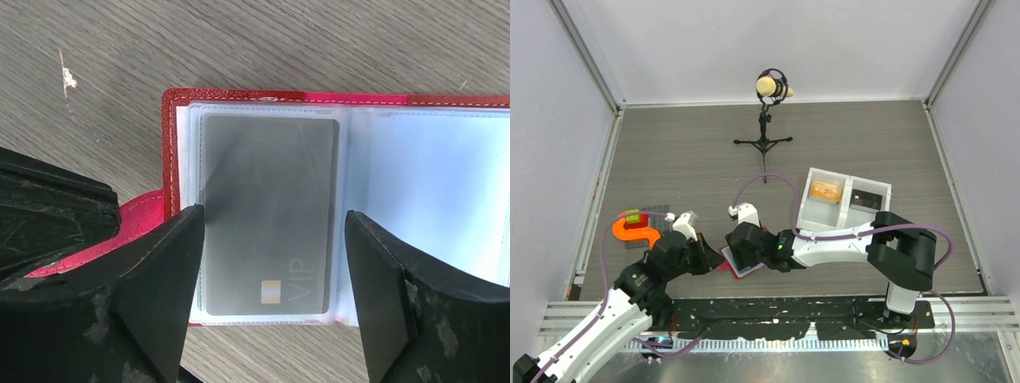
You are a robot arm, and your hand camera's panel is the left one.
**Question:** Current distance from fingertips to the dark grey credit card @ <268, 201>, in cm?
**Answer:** 0.8 cm.

